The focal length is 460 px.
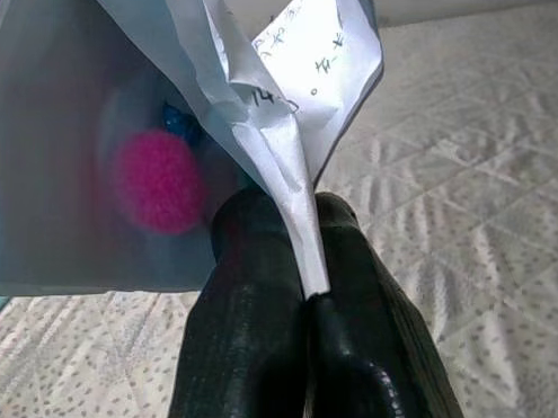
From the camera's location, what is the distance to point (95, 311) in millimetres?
615

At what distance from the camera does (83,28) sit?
85 millimetres

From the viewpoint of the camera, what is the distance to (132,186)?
0.10m

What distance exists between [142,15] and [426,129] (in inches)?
30.94

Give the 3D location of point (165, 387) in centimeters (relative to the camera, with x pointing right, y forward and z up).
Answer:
(-12.5, 50.2, -19.4)

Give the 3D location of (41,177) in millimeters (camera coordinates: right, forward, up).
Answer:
(-46, 86, 6)

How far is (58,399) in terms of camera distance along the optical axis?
516 mm

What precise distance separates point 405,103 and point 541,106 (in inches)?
8.92

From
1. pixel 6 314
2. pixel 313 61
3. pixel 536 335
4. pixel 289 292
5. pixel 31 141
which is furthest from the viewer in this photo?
pixel 6 314

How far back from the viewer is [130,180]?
0.10 metres

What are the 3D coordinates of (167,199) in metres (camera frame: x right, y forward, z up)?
(-0.025, 0.100, 0.002)

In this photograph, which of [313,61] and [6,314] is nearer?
[313,61]

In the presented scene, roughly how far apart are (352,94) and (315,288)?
4.7 cm

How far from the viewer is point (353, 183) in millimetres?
726

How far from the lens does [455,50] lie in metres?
1.04

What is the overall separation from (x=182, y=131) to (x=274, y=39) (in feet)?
0.16

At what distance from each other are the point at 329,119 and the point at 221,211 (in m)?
0.03

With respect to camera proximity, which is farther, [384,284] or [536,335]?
[536,335]

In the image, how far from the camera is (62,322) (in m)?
0.61

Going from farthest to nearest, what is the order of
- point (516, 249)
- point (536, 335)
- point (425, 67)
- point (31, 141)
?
point (425, 67)
point (516, 249)
point (536, 335)
point (31, 141)

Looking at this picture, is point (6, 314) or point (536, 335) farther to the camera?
point (6, 314)

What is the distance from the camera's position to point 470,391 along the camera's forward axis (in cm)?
43.7

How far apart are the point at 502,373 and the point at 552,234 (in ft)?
0.69
